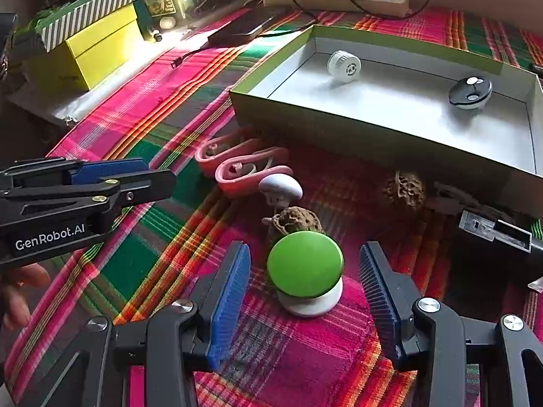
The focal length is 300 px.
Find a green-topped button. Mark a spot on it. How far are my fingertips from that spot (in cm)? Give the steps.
Where the fingertips would meet: pixel (304, 256), depth ≈ 12.9 cm
Green-topped button: pixel (305, 263), depth ≈ 12.2 cm
Ahead = object depth − fingertip depth = 12.2 − 12.9 = -0.7 cm
Right of the fingertips ≈ 0.0 cm
Down from the fingertips ≈ 0.1 cm
Total distance = √(ahead² + right² + down²) = √((-0.7)² + 0.0² + 0.1²) = 0.7 cm
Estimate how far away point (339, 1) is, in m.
0.417
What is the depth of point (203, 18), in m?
0.509
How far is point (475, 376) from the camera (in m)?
0.099
